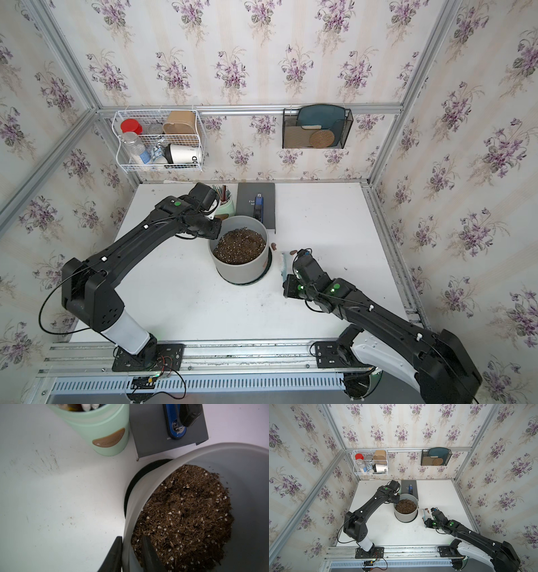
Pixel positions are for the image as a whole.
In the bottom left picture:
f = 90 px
Teleop check — nudging the hand 200 millimeters forward, would it still be short of the blue stapler at column 175, row 425? Answer in JSON.
=> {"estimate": false}
What is the two-direction offset between the gripper axis and the blue stapler at column 175, row 425 in mm? Answer in JSON. Count right and up as positive.
=> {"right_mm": 90, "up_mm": 107}
